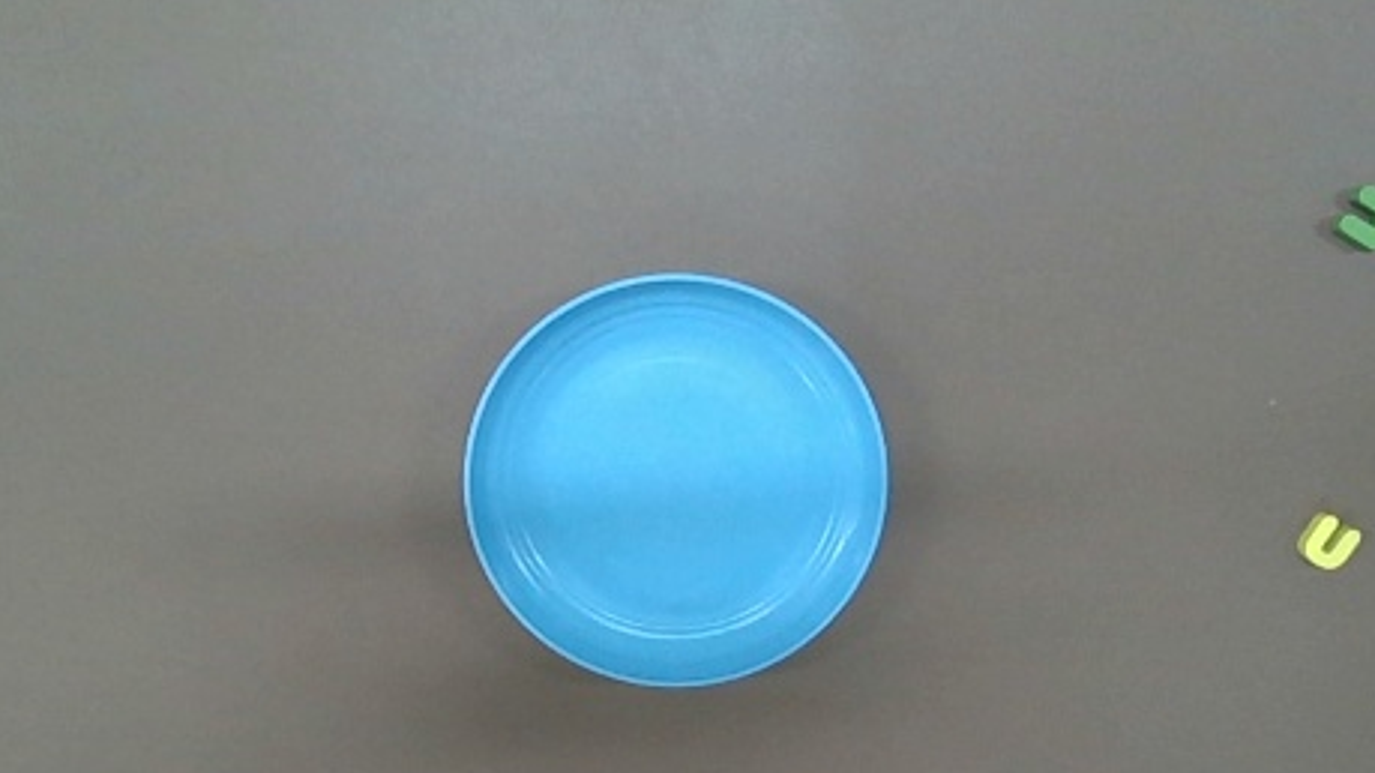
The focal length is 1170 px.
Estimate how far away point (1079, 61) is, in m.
0.517
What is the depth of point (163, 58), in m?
0.515
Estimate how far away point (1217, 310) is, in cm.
54.5
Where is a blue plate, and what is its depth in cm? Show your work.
Location: (678, 477)
Endpoints: (462, 480), (888, 480)
Size in pixels = 888 - 462 = 426 px
True size ≈ 19.8 cm
Depth = focal length * true size / size in pixels = 1170 * 19.8 / 426 = 54.4 cm
